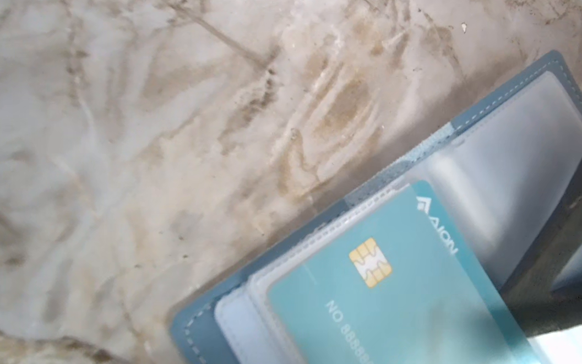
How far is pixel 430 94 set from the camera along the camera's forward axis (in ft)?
0.470

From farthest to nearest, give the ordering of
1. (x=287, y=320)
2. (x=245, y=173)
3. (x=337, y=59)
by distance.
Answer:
(x=337, y=59)
(x=245, y=173)
(x=287, y=320)

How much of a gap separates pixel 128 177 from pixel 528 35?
17.9cm

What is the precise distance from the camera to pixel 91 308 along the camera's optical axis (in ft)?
0.325

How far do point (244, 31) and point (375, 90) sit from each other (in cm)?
4.8

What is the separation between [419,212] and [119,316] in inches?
3.30

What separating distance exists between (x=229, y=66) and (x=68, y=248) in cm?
6.6

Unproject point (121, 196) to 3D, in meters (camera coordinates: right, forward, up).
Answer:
(-0.044, 0.109, -0.004)

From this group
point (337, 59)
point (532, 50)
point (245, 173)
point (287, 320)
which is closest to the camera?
point (287, 320)

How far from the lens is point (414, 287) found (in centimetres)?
9.9

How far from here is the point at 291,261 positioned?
0.102 metres

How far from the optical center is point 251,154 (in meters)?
0.120

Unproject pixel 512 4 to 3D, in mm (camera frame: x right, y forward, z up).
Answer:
(108, 172, 80)

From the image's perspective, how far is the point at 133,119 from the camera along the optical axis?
0.116 meters

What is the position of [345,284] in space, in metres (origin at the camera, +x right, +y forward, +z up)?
(0.015, 0.100, -0.027)

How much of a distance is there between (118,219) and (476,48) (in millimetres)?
150

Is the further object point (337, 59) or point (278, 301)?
point (337, 59)

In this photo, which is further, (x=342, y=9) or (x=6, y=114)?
(x=342, y=9)

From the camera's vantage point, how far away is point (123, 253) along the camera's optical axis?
0.104m

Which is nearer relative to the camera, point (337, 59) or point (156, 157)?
point (156, 157)

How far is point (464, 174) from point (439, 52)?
0.182 ft

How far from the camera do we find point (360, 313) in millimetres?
98

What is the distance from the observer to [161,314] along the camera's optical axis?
3.98 inches
